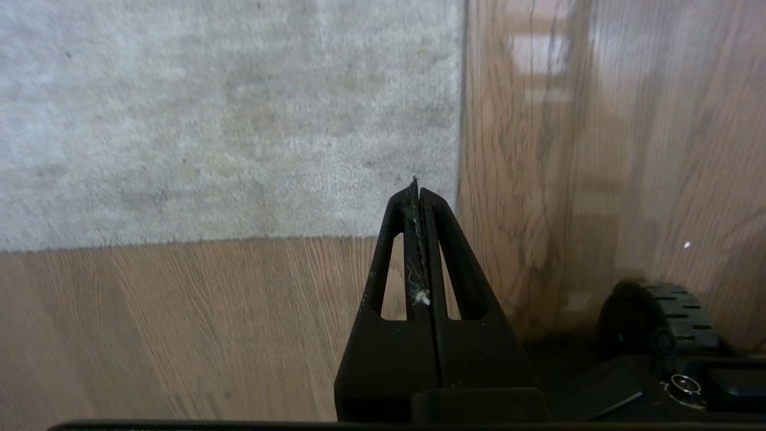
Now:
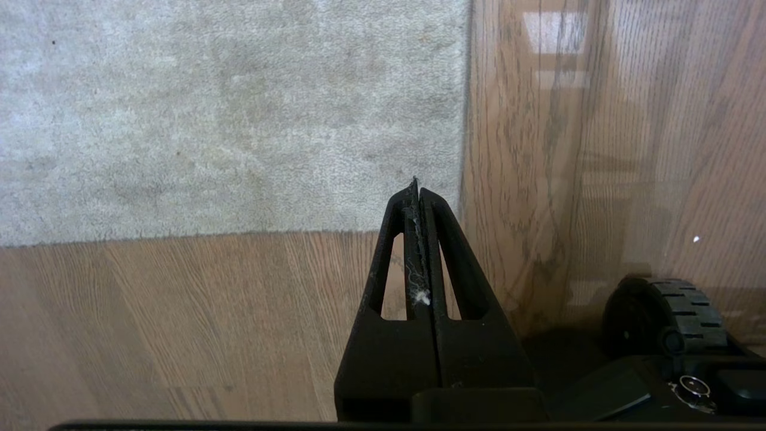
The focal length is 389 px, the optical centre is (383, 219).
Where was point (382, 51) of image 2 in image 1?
[381, 63]
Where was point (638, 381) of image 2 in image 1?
[631, 379]
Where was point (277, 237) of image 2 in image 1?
[278, 243]
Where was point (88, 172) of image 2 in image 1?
[96, 179]
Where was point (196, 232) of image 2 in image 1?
[200, 238]
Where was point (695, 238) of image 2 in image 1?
[686, 244]
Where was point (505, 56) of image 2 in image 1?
[498, 68]
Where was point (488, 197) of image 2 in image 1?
[483, 203]
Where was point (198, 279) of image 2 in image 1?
[201, 285]
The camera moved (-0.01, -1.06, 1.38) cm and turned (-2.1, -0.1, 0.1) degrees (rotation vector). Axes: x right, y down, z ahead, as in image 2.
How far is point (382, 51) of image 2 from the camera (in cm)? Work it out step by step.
Match in image 1: (381, 63)
Lens distortion: small
Without the rotation = (381, 63) rotated by (2.1, 0.1, -0.1) degrees = (381, 46)
Shift in y = 46 - 51 = -5 px, too small to triangulate
Depth: about 40.3 cm
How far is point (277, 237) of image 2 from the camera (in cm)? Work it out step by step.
Match in image 1: (278, 243)
Lens distortion: small
Without the rotation = (278, 243) rotated by (2.1, 0.1, -0.1) degrees = (279, 229)
Shift in y = 229 - 237 = -8 px, too small to triangulate
Depth: about 51.3 cm
